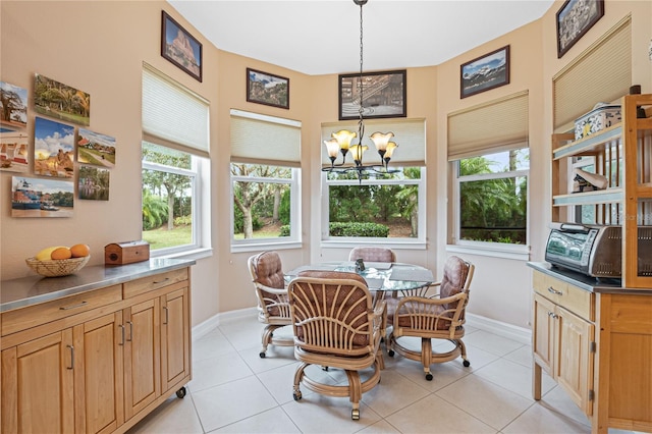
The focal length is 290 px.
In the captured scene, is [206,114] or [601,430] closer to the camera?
[601,430]

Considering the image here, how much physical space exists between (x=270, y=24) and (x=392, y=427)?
377 centimetres

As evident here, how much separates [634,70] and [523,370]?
2.44 metres

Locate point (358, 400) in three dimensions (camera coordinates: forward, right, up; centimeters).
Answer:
(193, 22, -124)

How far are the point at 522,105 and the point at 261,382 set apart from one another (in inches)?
150

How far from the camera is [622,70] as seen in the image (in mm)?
2082

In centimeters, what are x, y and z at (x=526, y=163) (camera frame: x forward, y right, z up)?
(321, 224, 60)

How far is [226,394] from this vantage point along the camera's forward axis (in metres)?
2.17

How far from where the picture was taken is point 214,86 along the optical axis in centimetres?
346

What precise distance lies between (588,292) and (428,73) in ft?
10.8

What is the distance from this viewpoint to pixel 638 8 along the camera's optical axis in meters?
1.94

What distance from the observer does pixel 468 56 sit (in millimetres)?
3559

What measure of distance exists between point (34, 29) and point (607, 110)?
11.4 feet

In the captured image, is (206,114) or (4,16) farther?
(206,114)

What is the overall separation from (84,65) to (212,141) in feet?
4.81

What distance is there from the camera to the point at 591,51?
2.37 m

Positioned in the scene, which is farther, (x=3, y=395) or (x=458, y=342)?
(x=458, y=342)

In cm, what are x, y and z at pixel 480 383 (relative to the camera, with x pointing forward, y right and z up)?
(231, 125, -134)

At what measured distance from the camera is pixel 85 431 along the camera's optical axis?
4.74 feet

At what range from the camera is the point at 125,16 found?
2.34 m

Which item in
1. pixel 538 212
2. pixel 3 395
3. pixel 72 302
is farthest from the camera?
pixel 538 212

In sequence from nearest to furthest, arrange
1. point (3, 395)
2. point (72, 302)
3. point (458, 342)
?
point (3, 395), point (72, 302), point (458, 342)

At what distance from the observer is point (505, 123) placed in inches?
129
